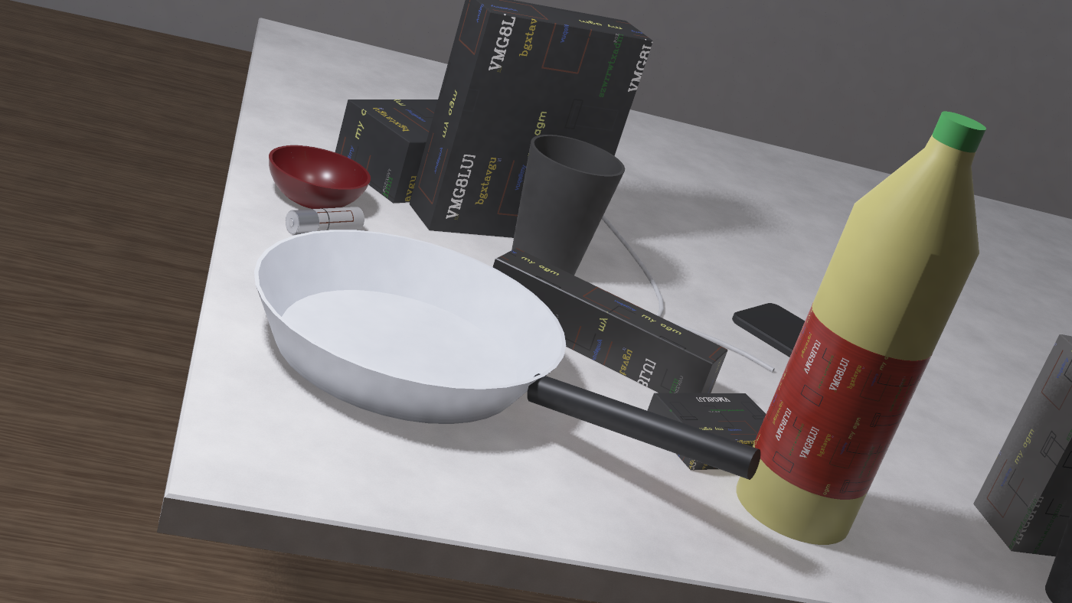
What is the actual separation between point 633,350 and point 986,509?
306 millimetres

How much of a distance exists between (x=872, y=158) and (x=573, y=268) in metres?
3.067

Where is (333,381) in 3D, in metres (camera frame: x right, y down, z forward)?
(-0.141, 0.056, 0.965)

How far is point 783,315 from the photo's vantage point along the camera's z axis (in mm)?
1338

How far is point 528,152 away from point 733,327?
0.251m

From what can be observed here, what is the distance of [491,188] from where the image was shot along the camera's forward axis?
4.258 ft

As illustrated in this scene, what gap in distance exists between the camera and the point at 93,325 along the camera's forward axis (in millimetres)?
2178

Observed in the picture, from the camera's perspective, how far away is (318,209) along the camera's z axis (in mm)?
1210

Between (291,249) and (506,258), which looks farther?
(506,258)

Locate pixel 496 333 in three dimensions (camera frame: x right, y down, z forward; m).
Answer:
(-0.032, 0.026, 1.123)

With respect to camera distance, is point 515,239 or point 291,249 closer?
point 291,249

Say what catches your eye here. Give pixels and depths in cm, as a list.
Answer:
- cup (563, 198): 122.6 cm
- battery (324, 220): 120.6 cm

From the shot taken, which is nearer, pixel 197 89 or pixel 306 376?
pixel 306 376

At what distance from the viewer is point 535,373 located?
104.8 centimetres

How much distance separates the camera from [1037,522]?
105.5 cm

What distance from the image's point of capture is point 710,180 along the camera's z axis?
1682mm

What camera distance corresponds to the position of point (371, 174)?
4.410 feet

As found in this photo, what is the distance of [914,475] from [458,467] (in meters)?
0.410
